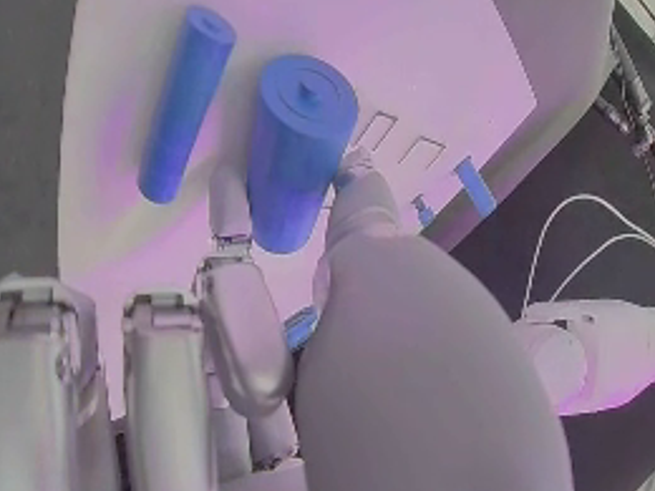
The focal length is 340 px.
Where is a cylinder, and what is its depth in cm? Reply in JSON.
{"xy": [205, 41], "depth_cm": 7.1}
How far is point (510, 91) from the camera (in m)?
0.228
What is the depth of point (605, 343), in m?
0.300
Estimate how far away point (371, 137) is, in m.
0.149
